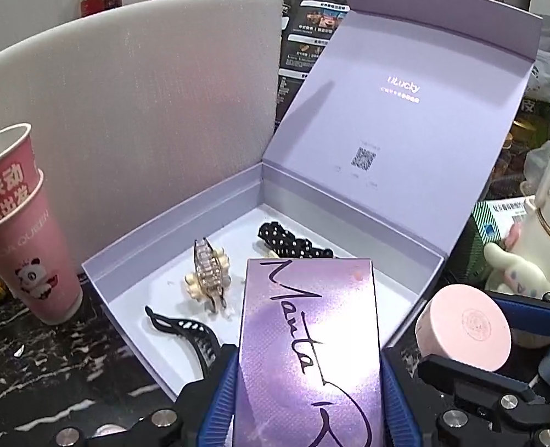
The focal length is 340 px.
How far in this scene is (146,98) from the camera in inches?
10.67

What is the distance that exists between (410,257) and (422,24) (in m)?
0.255

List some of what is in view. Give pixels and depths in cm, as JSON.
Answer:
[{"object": "purple card box", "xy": [312, 373], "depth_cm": 10.3}]

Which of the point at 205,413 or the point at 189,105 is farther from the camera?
the point at 189,105

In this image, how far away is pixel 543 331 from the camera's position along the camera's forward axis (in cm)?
12.7

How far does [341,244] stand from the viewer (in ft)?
1.119

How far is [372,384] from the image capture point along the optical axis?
99 millimetres

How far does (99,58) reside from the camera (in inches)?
9.03

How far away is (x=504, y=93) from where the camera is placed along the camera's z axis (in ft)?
0.793

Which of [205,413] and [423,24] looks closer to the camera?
[205,413]

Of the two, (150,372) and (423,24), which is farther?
(423,24)

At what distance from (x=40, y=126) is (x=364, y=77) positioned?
315mm

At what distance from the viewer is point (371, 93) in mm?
316

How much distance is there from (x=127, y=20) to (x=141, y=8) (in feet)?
0.048

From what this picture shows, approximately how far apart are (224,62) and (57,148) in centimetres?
16.9

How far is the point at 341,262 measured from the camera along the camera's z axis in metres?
0.130

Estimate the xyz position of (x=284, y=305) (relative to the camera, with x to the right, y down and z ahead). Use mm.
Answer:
(3, 30, 120)

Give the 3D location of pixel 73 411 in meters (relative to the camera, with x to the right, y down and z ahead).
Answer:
(-0.170, 0.144, 0.208)
